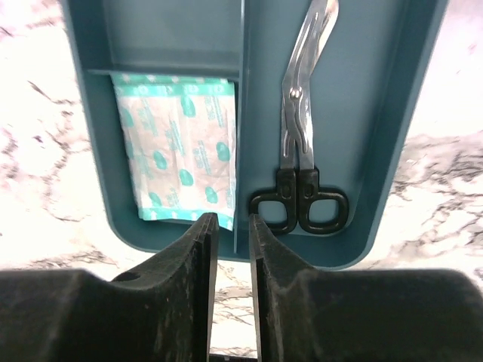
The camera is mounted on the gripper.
Prompt: remaining TCP advance to the dotted white-and-teal packet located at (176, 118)?
Response: Estimated 5.6 centimeters.

Prompt: Would the gripper still be short of the tray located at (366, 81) after advancing 4 centimeters in the direction it points?
Response: Yes

Prompt: What's the forward offset of the scissors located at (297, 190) from the fingertips along the tool axis?
Response: Close to 3.3 centimeters.

Prompt: Does the direction the gripper faces take it within 5 centimeters of the tray?
Response: No

Prompt: With respect to the gripper, is the dotted white-and-teal packet located on the left or on the right?
Response: Left.

